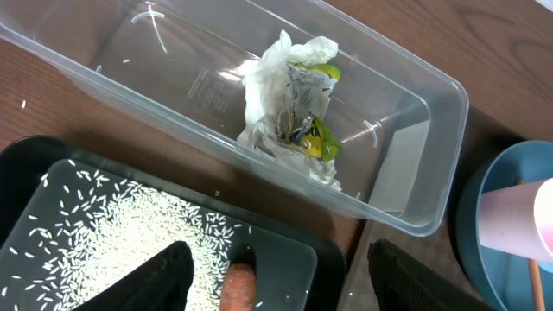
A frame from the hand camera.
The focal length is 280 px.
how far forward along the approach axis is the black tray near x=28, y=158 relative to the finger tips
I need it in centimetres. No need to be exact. About 12 centimetres
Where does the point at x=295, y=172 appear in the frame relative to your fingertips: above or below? Above
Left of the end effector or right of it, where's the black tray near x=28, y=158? Left
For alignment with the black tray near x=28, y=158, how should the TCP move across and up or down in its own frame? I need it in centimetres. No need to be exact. 19 centimetres to the left; 2 centimetres down
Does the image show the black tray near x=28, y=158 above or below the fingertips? Above
